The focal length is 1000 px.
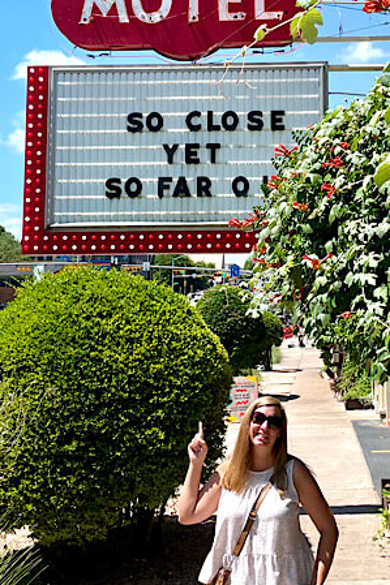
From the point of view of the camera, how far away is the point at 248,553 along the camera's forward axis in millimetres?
4038

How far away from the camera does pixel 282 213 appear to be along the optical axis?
25.0 feet

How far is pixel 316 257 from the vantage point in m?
7.30

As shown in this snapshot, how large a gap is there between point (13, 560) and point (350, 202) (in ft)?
12.3

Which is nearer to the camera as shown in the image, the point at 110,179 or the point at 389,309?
the point at 389,309

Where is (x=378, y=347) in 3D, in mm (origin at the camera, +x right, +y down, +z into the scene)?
(1231, 364, 6695)

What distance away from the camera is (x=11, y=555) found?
8.10m

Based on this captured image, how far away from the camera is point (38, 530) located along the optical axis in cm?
710

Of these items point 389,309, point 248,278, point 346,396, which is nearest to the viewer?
point 389,309

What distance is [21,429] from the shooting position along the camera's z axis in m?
6.37

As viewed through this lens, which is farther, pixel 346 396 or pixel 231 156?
pixel 346 396

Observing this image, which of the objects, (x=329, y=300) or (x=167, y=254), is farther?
(x=167, y=254)

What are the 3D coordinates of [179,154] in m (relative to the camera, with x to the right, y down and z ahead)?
(-0.17, -1.44, 10.31)

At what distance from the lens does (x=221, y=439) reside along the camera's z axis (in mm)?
8438

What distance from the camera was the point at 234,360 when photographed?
22.2 metres

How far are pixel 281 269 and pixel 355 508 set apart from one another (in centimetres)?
349

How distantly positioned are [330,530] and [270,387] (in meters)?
21.8

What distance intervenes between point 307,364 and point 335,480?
83.8ft

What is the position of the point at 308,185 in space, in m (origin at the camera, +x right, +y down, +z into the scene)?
(0.84, -0.79, 7.32)

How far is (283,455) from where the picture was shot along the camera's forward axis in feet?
13.7

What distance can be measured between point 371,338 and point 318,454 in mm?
7554

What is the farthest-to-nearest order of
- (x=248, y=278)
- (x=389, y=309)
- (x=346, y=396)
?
(x=346, y=396)
(x=248, y=278)
(x=389, y=309)

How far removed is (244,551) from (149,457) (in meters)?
3.12
